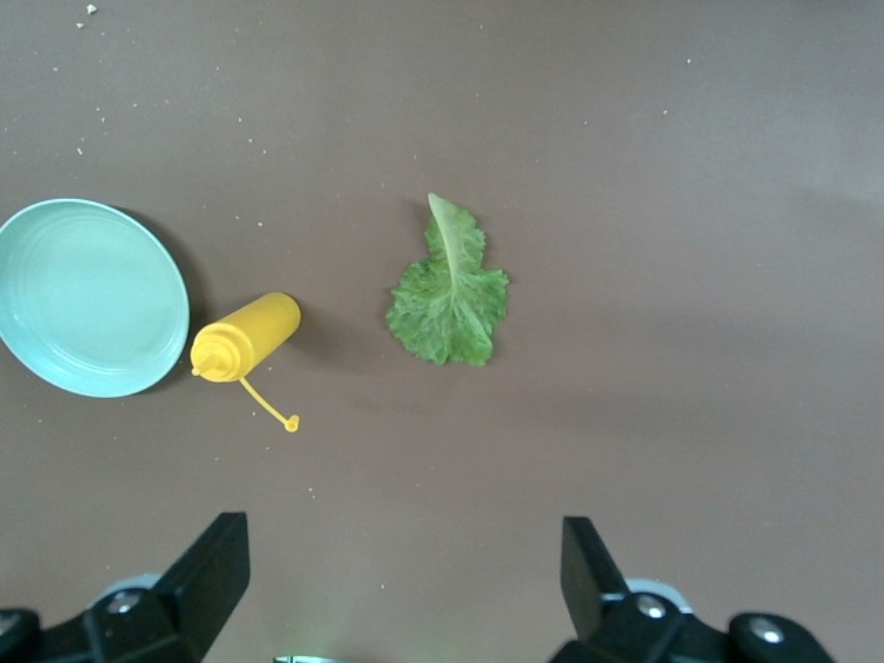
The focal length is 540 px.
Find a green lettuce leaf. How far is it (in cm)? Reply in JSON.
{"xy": [449, 303], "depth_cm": 51.8}
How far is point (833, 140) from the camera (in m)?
0.492
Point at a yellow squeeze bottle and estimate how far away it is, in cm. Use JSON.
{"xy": [235, 344], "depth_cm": 40.1}
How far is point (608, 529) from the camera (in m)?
0.610
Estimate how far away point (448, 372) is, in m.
0.559
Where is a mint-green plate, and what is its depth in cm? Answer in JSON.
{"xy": [93, 296], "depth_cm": 53.6}
